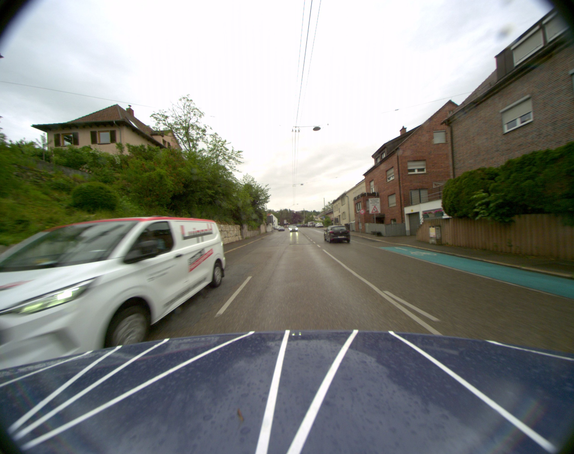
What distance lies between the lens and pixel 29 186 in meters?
8.70

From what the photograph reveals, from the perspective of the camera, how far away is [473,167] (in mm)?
12590

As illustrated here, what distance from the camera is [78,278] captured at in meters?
2.46

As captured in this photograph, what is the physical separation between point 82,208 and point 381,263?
12.9 metres

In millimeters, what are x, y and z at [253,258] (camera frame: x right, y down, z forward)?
(-1925, 1656, 11320)

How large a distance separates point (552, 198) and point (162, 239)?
11470 millimetres

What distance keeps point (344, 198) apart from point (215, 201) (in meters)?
23.6

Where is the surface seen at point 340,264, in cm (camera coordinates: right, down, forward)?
(232, 155, 893)

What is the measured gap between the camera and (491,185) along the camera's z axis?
8663 millimetres

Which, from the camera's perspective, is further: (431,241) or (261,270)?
(431,241)

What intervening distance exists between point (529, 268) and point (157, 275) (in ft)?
36.6

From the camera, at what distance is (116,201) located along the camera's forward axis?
362 inches

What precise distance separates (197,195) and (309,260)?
10.4 m

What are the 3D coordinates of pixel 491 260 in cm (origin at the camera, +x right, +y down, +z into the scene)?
(849, 131, 841)

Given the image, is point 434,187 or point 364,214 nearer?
point 434,187

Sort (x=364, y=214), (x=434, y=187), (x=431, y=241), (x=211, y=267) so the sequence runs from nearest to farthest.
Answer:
1. (x=211, y=267)
2. (x=431, y=241)
3. (x=434, y=187)
4. (x=364, y=214)

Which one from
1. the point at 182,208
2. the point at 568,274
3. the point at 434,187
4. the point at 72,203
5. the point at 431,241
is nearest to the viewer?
the point at 568,274

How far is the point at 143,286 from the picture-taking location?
2931 millimetres

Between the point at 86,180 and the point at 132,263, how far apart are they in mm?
12761

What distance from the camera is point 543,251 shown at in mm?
7354

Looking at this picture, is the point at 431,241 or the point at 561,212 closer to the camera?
the point at 561,212

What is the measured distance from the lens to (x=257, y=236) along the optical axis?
3397cm

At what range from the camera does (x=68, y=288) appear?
7.35 feet
